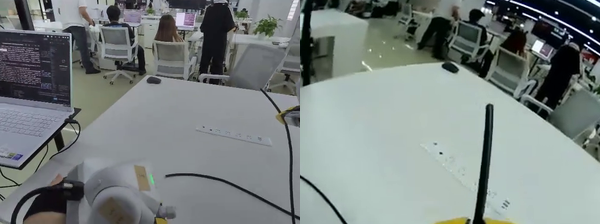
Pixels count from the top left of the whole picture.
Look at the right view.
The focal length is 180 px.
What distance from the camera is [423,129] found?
0.49 m

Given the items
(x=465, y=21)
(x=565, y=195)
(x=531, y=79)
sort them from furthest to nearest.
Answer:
(x=465, y=21)
(x=531, y=79)
(x=565, y=195)

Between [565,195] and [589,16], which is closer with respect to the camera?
[565,195]

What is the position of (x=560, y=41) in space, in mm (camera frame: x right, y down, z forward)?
(1796, -1288, 2478)

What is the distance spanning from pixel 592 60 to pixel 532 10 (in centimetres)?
251.6

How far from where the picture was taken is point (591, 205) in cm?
38.1

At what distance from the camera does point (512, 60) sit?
77.42 inches

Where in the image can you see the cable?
(485,163)

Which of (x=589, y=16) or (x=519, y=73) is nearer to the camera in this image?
(x=519, y=73)

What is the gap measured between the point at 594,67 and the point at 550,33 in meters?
3.20

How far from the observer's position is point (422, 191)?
1.078ft

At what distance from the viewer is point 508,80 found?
2.11 m

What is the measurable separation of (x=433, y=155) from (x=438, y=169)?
4.1 centimetres

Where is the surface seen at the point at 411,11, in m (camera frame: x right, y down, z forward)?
(-1.045, -2.527, 3.943)

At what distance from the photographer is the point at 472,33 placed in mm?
2592

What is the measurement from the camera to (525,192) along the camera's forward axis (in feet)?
1.27

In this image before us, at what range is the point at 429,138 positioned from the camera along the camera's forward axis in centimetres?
46.6

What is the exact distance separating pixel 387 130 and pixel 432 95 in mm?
262
